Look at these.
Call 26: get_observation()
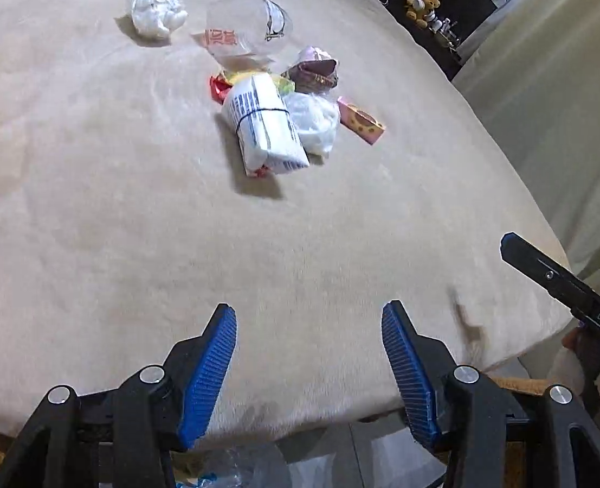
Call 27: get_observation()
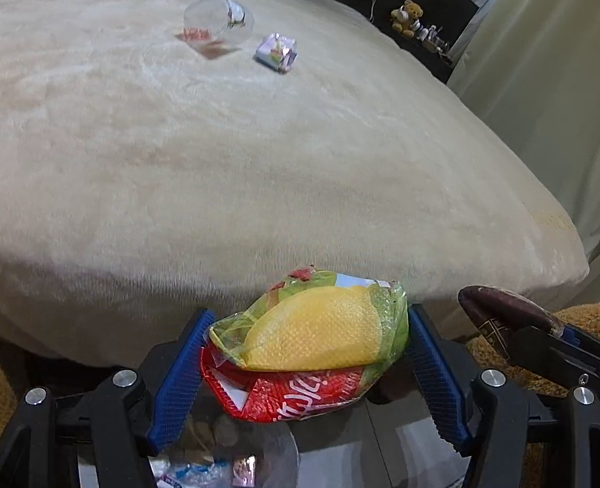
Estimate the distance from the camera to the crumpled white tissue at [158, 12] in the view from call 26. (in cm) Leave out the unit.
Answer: 22.1
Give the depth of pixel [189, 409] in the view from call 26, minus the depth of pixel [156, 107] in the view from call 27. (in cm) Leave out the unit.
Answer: -15.8
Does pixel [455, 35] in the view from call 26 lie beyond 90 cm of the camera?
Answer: yes
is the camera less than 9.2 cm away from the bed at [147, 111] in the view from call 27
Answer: no
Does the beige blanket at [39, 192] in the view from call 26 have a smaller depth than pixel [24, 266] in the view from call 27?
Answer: yes
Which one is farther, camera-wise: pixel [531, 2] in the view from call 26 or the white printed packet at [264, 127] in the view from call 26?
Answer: pixel [531, 2] in the view from call 26
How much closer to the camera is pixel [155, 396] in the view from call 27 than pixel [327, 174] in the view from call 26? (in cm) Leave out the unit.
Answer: 19.4
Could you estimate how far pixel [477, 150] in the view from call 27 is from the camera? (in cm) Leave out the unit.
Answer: 58.0
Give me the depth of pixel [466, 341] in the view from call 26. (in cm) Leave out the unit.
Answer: 29.8
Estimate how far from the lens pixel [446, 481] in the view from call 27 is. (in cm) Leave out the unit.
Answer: 61.4
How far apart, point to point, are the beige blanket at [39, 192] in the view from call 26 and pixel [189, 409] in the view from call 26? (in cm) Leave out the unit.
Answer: 13.4
